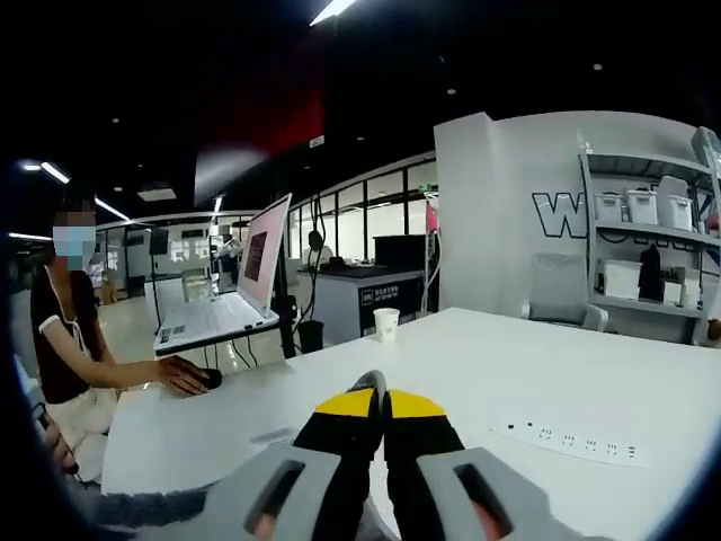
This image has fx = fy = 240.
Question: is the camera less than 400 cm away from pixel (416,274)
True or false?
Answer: true

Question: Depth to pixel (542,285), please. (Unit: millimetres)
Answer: 1425 mm

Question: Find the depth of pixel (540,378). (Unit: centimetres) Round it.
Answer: 38 cm

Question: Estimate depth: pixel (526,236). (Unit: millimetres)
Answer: 2036 mm

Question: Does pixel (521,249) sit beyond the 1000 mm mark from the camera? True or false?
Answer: true

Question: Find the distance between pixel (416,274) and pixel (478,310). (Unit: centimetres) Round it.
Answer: 80 cm

